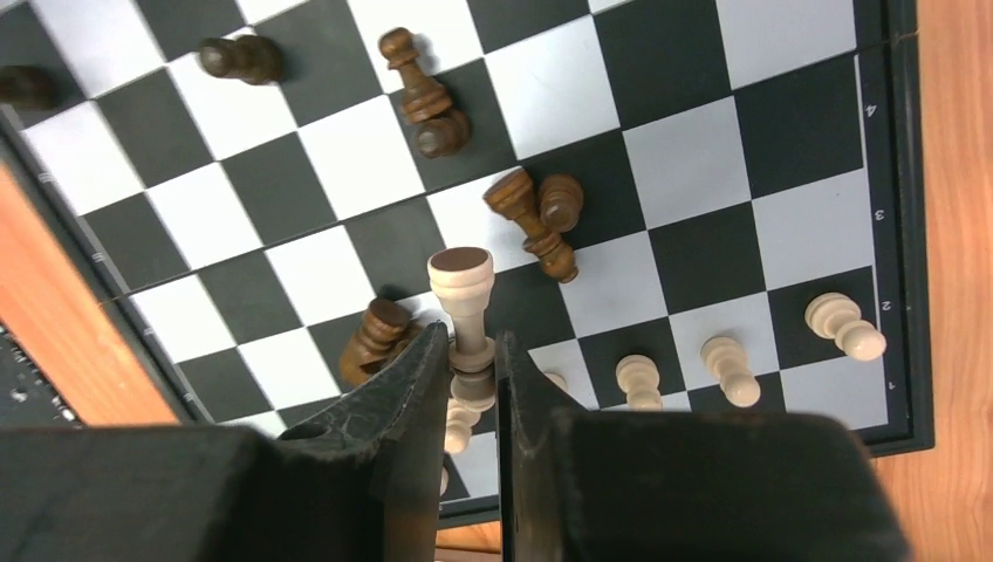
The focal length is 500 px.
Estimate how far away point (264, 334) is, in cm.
21.5
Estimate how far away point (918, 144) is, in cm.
15.6
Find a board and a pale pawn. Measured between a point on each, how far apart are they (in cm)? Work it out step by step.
Board: at (260, 210), depth ≈ 19.2 cm
Pale pawn: at (833, 315), depth ≈ 17.2 cm
Difference in the image plane ≈ 21.0 cm
Depth difference = 19.2 - 17.2 = 2.0 cm
Distance = √(difference in the image plane² + depth difference²) = √(21.0² + 2.0²) = 21.1 cm
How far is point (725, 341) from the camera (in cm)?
18.8
